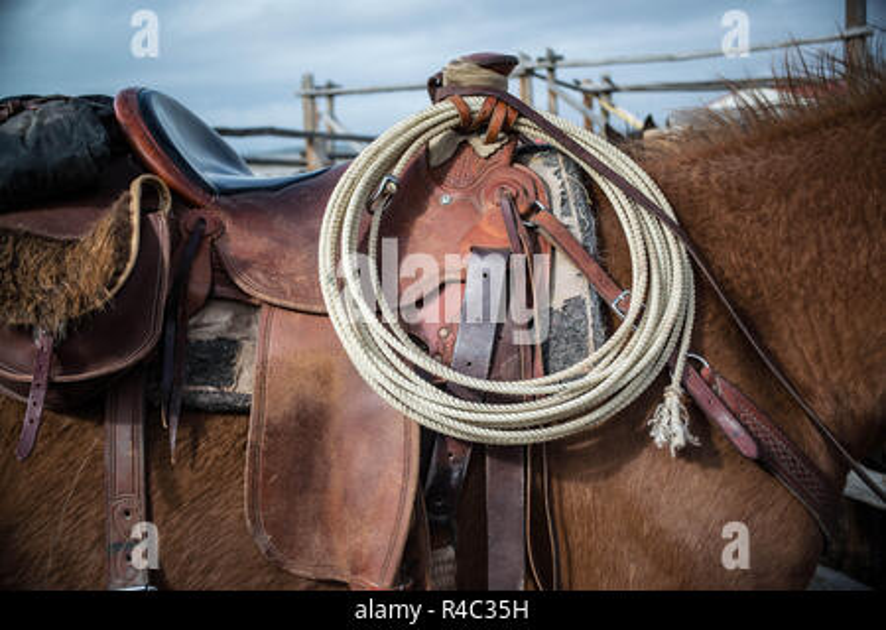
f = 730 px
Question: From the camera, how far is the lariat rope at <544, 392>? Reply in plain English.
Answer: Relative to the camera, the lariat rope at <544, 392> sits at a depth of 31.6 inches.

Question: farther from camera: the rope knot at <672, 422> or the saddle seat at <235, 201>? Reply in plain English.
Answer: Of the rope knot at <672, 422> and the saddle seat at <235, 201>, the one farther from the camera is the saddle seat.

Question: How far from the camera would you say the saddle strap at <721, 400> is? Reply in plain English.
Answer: In this image, the depth of the saddle strap at <721, 400> is roughly 32.6 inches.

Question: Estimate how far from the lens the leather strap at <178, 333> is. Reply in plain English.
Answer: In camera coordinates, the leather strap at <178, 333> has a depth of 34.0 inches.

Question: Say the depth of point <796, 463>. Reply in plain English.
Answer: Point <796, 463> appears at a camera distance of 32.8 inches.

